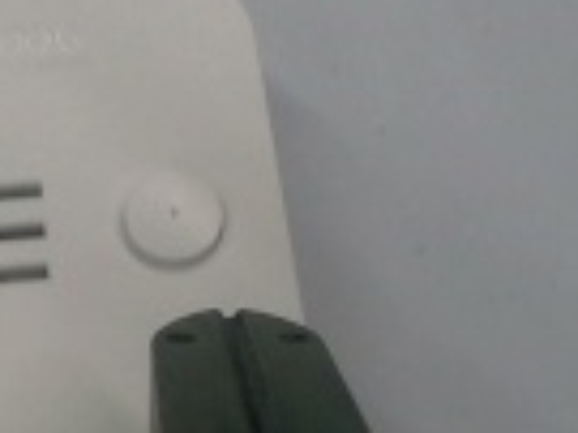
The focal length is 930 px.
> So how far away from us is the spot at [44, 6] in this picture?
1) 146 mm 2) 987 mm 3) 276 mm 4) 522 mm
1
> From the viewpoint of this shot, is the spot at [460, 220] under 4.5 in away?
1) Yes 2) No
2
